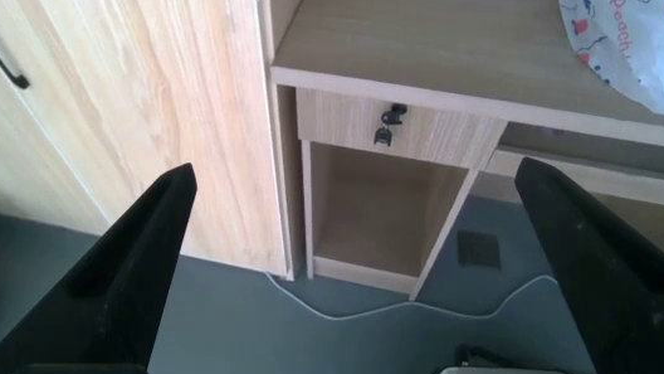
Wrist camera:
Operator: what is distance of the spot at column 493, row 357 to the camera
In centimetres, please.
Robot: 102.2cm
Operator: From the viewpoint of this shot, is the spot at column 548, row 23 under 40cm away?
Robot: No
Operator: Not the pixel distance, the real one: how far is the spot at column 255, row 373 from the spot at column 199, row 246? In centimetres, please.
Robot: 33.2cm
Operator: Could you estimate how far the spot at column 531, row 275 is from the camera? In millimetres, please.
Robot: 1162mm
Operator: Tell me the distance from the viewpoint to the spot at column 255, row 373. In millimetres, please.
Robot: 969mm
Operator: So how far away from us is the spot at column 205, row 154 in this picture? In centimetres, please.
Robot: 71.4cm
